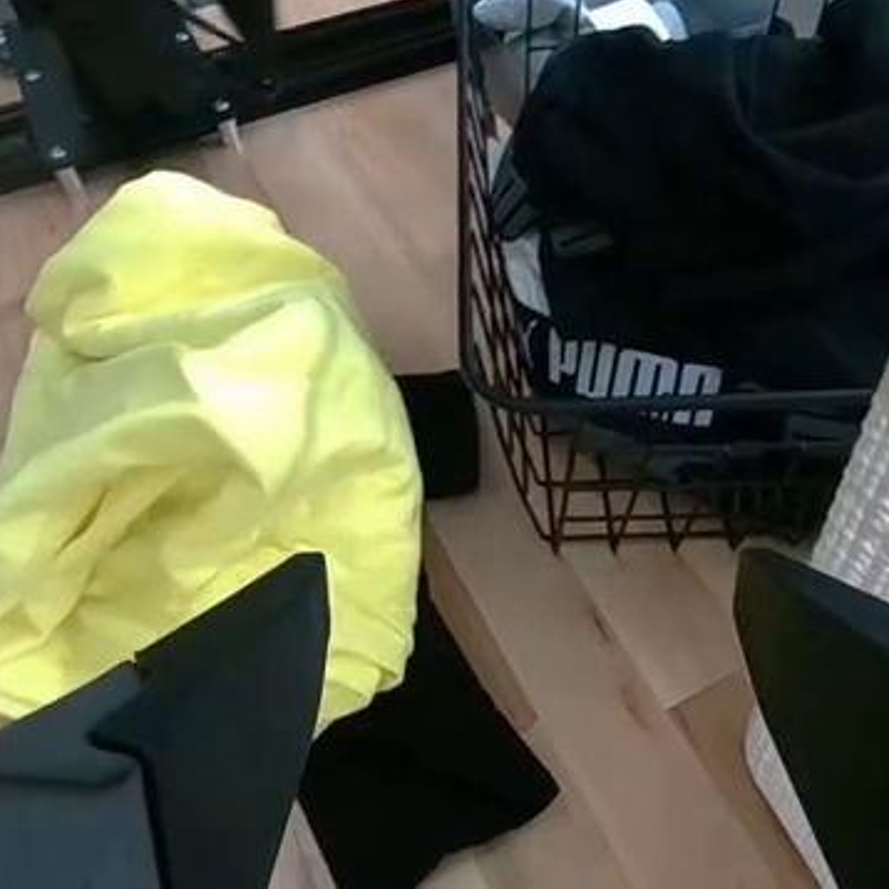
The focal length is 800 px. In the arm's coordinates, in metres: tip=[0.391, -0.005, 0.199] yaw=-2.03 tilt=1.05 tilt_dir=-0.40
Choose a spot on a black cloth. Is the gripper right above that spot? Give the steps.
Black cloth: pixel (761, 167)
Where the gripper would land: (560, 886)
Error right in the image ≈ 0.082 m
Error up in the image ≈ 0.187 m
Image right, in the arm's axes = (cos(yaw), sin(yaw)) = (cos(-2.03), sin(-2.03)) = (-0.443, -0.896)
Image up, in the arm's axes = (-sin(yaw), cos(yaw)) = (0.896, -0.443)
Move = error right · image right + error up · image up = 0.082 · (-0.443, -0.896) + 0.187 · (0.896, -0.443) = (0.131, -0.156) m
Goal = tip + move = (0.391, -0.005) + (0.131, -0.156) = (0.522, -0.161) m
Distance to move = √(0.131² + (-0.156)²) = 0.204 m
Lined up (within 0.02 m)? 0.204 ≥ 0.02, so no
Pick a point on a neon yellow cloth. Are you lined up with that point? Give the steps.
Neon yellow cloth: pixel (209, 455)
Where the gripper would land: (560, 886)
Error right in the image ≈ -0.109 m
Error up in the image ≈ 0.112 m
Image right, in the arm's axes = (cos(yaw), sin(yaw)) = (cos(-2.03), sin(-2.03)) = (-0.443, -0.896)
Image up, in the arm's axes = (-sin(yaw), cos(yaw)) = (0.896, -0.443)
Move = error right · image right + error up · image up = -0.109 · (-0.443, -0.896) + 0.112 · (0.896, -0.443) = (0.149, 0.048) m
Goal = tip + move = (0.391, -0.005) + (0.149, 0.048) = (0.540, 0.043) m
Distance to move = √(0.149² + 0.048²) = 0.157 m
Lined up (within 0.02 m)? 0.157 ≥ 0.02, so no
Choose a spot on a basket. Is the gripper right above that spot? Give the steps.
Basket: pixel (612, 487)
Where the gripper would land: (560, 886)
Error right in the image ≈ 0.032 m
Error up in the image ≈ 0.146 m
Image right, in the arm's axes = (cos(yaw), sin(yaw)) = (cos(-2.03), sin(-2.03)) = (-0.443, -0.896)
Image up, in the arm's axes = (-sin(yaw), cos(yaw)) = (0.896, -0.443)
Move = error right · image right + error up · image up = 0.032 · (-0.443, -0.896) + 0.146 · (0.896, -0.443) = (0.117, -0.093) m
Goal = tip + move = (0.391, -0.005) + (0.117, -0.093) = (0.508, -0.098) m
Distance to move = √(0.117² + (-0.093)²) = 0.149 m
Lined up (within 0.02 m)? 0.149 ≥ 0.02, so no
